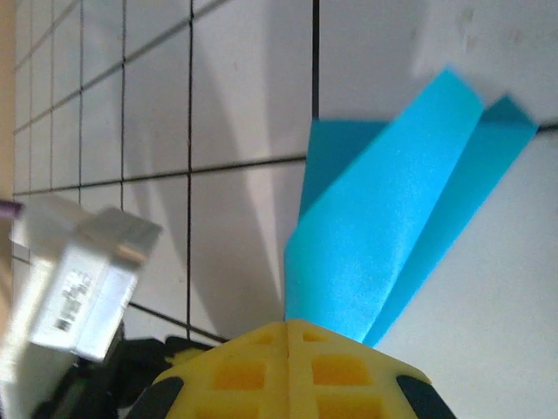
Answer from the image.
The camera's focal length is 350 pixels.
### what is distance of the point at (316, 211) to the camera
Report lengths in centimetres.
13.7cm

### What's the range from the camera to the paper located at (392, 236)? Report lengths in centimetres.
12.3cm

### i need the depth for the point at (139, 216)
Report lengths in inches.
10.5in

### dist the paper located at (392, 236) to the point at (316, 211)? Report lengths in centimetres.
3.0cm

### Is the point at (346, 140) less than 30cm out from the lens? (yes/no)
Yes

